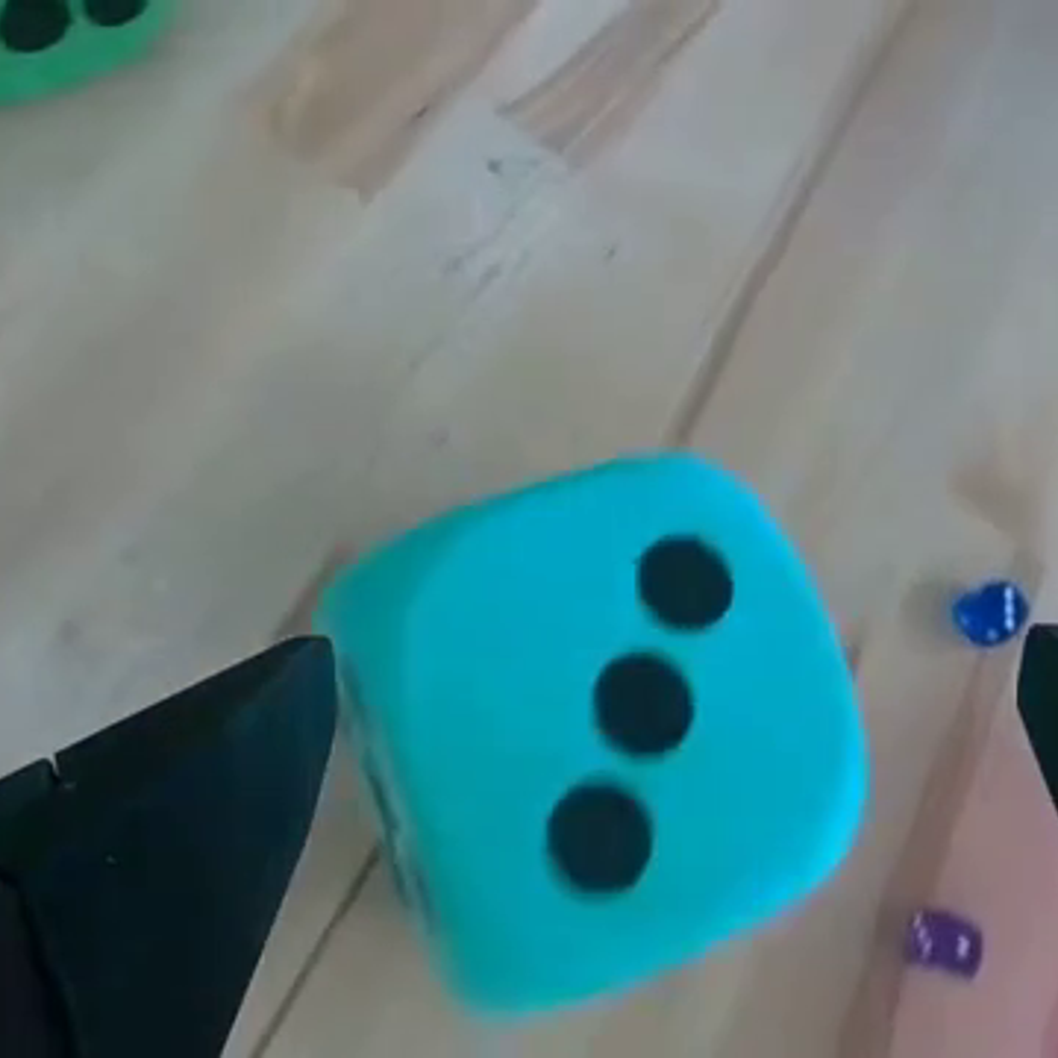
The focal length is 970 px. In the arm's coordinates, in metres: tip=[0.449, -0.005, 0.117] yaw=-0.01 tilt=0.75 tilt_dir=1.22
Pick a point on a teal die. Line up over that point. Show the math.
Teal die: at (601, 706)
Spot straight below the gripper: (597, 735)
Gap right in the image ~ 0.001 m
Gap up in the image ~ 0.005 m
Image right, in the arm's axes = (cos(yaw), sin(yaw)) = (cos(-0.01), sin(-0.01)) = (1.000, -0.010)
Image up, in the arm's axes = (-sin(yaw), cos(yaw)) = (0.010, 1.000)
Move = gap right * image right + gap up * image up = 0.001 * (1.000, -0.010) + 0.005 * (0.010, 1.000) = (0.001, 0.005) m
Target = tip + move = (0.449, -0.005) + (0.001, 0.005) = (0.450, 0.000) m
Distance to move = sqrt(0.001**2 + 0.005**2) = 0.005 m
Lined up to begin with (within 0.02 m)? 0.005 < 0.02, so yes
